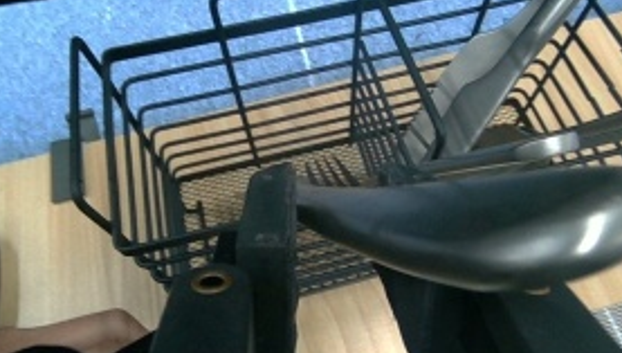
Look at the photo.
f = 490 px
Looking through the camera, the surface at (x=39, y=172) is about three hundred five millimetres away.
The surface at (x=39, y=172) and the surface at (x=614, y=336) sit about three hundred forty-four millimetres from each other.
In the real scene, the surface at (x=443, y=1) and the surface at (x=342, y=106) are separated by one thousand eighty millimetres, point to point.
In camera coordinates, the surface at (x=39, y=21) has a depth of one thousand two hundred forty-seven millimetres.
